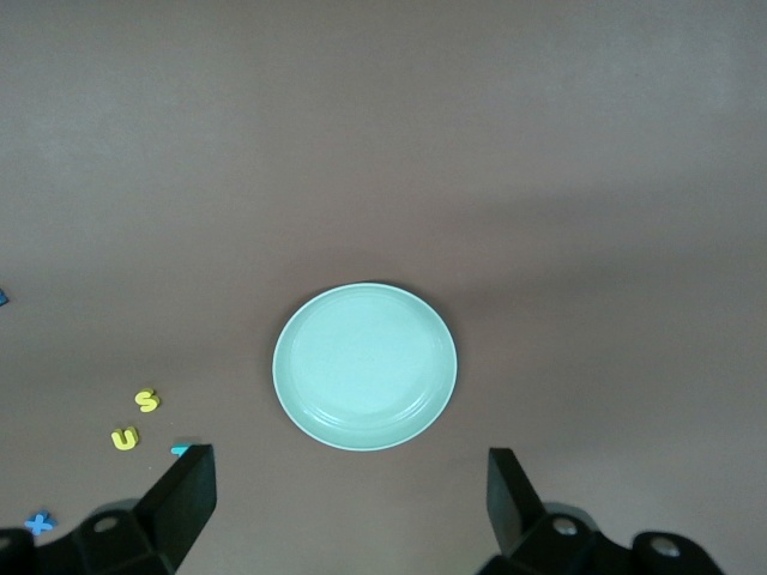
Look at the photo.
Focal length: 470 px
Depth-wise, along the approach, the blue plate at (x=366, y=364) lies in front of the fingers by 35.2 cm.
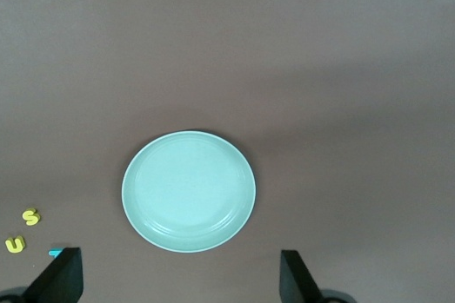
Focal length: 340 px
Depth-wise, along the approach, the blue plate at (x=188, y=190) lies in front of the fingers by 35.1 cm.
